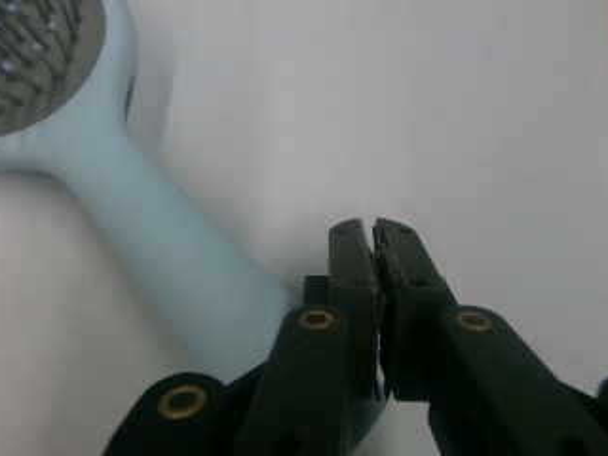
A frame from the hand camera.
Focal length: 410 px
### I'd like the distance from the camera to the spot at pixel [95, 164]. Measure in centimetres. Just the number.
11.1

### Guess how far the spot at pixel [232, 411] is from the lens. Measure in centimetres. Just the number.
5.7

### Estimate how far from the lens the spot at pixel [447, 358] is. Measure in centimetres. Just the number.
6.3

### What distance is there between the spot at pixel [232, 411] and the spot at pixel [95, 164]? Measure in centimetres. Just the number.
8.2

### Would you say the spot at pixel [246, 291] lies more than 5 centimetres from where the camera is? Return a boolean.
True

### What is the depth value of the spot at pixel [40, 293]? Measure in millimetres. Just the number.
119

